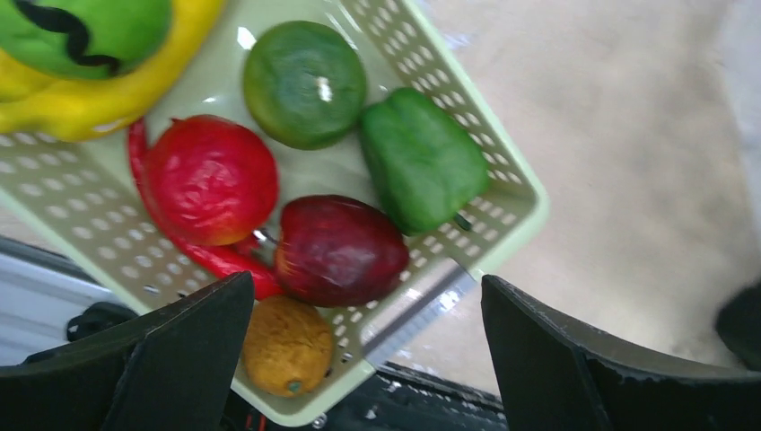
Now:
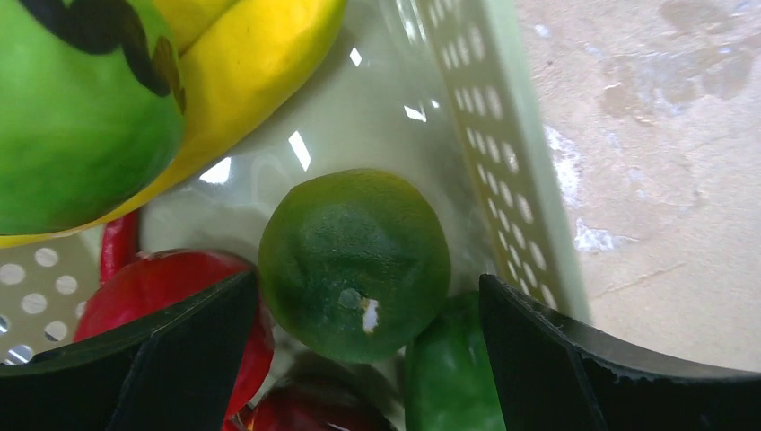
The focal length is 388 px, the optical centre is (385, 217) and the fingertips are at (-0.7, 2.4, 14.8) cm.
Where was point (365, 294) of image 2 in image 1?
[316, 74]
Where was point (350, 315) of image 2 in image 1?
[311, 94]
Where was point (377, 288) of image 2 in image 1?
[322, 68]
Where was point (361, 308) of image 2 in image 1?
[316, 86]
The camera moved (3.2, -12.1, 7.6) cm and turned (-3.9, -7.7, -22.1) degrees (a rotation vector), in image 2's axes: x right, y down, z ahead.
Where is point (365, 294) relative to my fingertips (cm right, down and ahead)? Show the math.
In image 1: (316, 74)
Lens distortion: small
With the camera's turn undone = (316, 74) rotated by (3.9, 7.7, 22.1) degrees = (431, 39)
Disparity in y = 39 - 294 = -255 px
Pixels from centre = 39 - 217 = -178 px
Depth = (focal length * move down - pixels from centre * move ahead) / disparity = (388 * (-12.1) - (-178) * 7.6) / (-255) = (-4694.8 - (-1352.8)) / (-255) = -3342 / (-255) = 13.1 cm
Right of the camera = (x - centre x) * depth / focal length = (365 - 385) * 13.1 / 388 = -0.7 cm
Down from the camera = (y - centre y) * depth / focal length = (294 - 217) * 13.1 / 388 = 2.6 cm
From the fingertips = (right, down, depth) - fingertips = (-0.7, 2.6, 13.1) - (-0.7, 2.4, 14.8) = (0.0, 0.2, -1.7) cm
Between the fingers? maybe
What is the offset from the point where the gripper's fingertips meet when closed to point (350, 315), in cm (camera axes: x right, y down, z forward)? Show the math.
In image 1: (311, 94)
Lens distortion: small
With the camera's turn undone = (311, 94) rotated by (3.9, 7.7, 22.1) degrees = (419, 57)
Disparity in y = 57 - 315 = -258 px
Pixels from centre = 57 - 217 = -160 px
Depth = (focal length * move down - pixels from centre * move ahead) / disparity = (388 * (-12.1) - (-160) * 7.6) / (-258) = (-4694.8 - (-1216)) / (-258) = -3478.8 / (-258) = 13.5 cm
Right of the camera = (x - centre x) * depth / focal length = (350 - 385) * 13.5 / 388 = -1.2 cm
Down from the camera = (y - centre y) * depth / focal length = (315 - 217) * 13.5 / 388 = 3.4 cm
From the fingertips = (right, down, depth) - fingertips = (-1.2, 3.4, 13.5) - (-0.7, 2.4, 14.8) = (-0.5, 1.0, -1.3) cm
Between the fingers? yes
